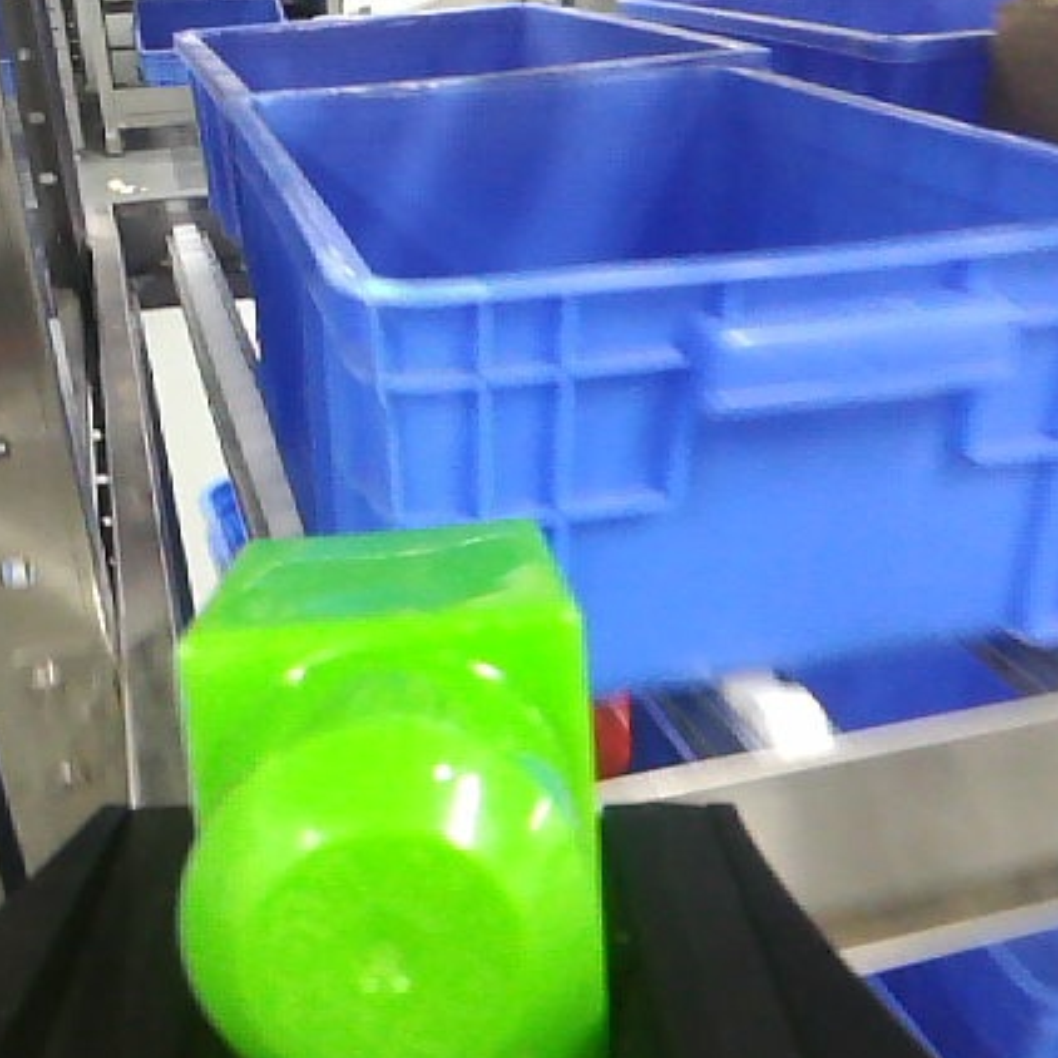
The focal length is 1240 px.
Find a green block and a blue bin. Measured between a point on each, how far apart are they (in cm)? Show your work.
Green block: pixel (377, 713), depth ~ 9.6 cm
Blue bin: pixel (678, 364), depth ~ 38.7 cm
Difference across the image ~ 11.2 cm
Depth difference = 38.7 - 9.6 = 29.1 cm
Distance = sqrt(difference across the image**2 + depth difference**2) = sqrt(11.2**2 + 29.1**2) = 31.2 cm
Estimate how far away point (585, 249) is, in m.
0.809
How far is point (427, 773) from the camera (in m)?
0.092
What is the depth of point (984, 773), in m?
0.467
